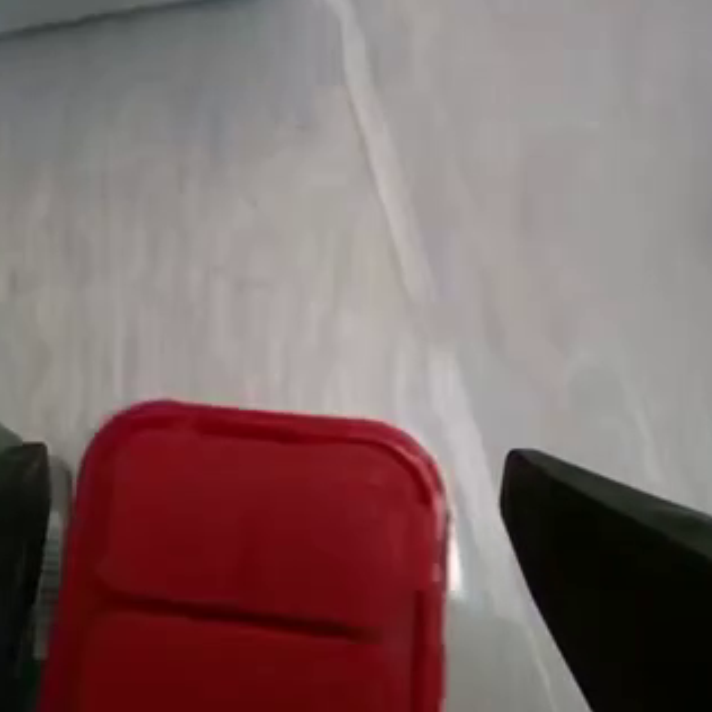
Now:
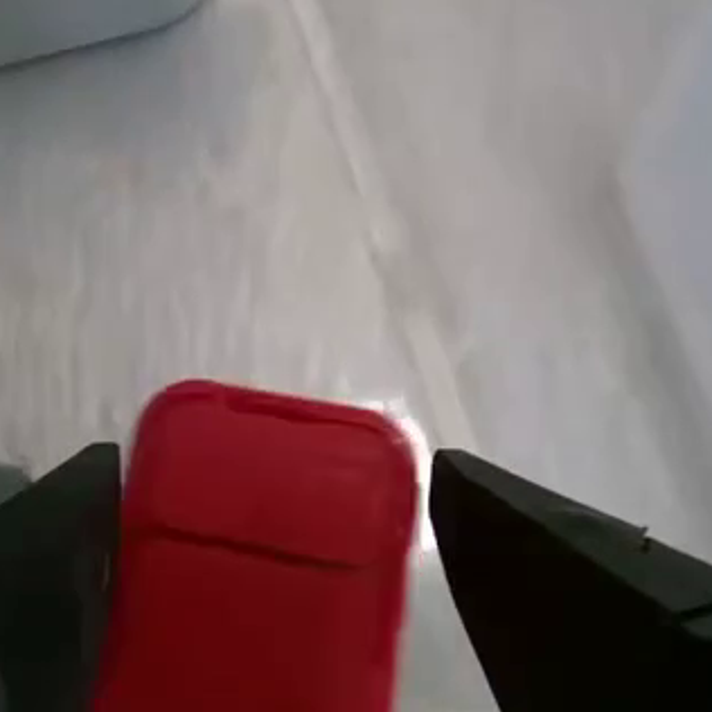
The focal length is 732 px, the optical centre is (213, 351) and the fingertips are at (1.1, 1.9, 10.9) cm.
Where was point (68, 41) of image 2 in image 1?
out of view
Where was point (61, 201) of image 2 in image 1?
[124, 175]
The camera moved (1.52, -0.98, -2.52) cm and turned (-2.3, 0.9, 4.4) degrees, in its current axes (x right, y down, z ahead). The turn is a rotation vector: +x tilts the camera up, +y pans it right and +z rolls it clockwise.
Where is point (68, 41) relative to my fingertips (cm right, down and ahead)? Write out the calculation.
In image 1: out of view, so can't triangulate
Depth by eye ≈ 23.8 cm
Right of the camera = (x − centre x) × depth ÷ focal length = (68 − 213) × 23.8 ÷ 732 = -4.7 cm
Down from the camera = (y − centre y) × depth ÷ focal length = (41 − 351) × 23.8 ÷ 732 = -10.1 cm
Offset = (right, down, depth) − fingertips = (-4.7, -10.1, 23.8) − (1.1, 1.9, 10.9) = (-5.8, -12.0, 12.9) cm
Between the fingers? no
